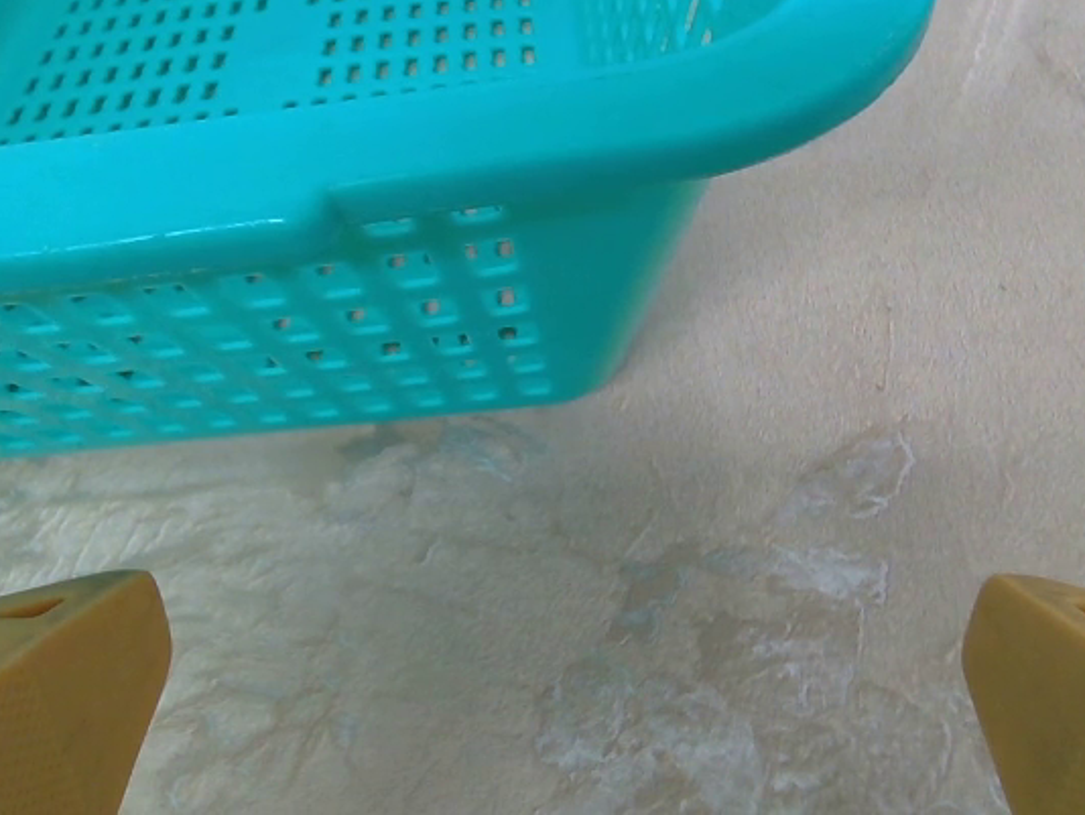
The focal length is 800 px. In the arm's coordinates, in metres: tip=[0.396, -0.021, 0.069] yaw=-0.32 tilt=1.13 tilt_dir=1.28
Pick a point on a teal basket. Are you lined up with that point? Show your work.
Teal basket: pixel (307, 133)
Going straight down, the gripper lands at: (587, 717)
Gap right in the image ~ -0.022 m
Gap up in the image ~ 0.033 m
Image right, in the arm's axes = (cos(yaw), sin(yaw)) = (cos(-0.32), sin(-0.32)) = (0.949, -0.315)
Image up, in the arm's axes = (-sin(yaw), cos(yaw)) = (0.315, 0.949)
Move = gap right * image right + gap up * image up = -0.022 * (0.949, -0.315) + 0.033 * (0.315, 0.949) = (-0.010, 0.038) m
New position = tip + move = (0.396, -0.021) + (-0.010, 0.038) = (0.386, 0.017) m
Length of the move = sqrt((-0.010)**2 + 0.038**2) = 0.039 m
Lined up (within 0.02 m)? 0.039 >= 0.02, so no
